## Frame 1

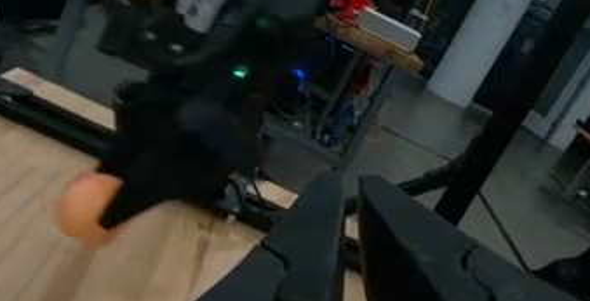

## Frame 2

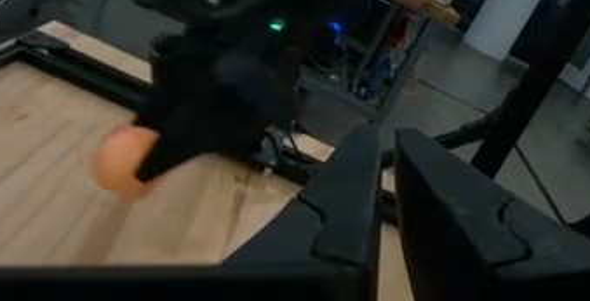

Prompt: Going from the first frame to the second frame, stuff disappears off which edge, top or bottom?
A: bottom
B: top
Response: B

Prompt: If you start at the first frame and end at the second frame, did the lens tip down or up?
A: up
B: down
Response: B

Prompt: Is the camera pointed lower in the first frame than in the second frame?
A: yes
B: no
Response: B

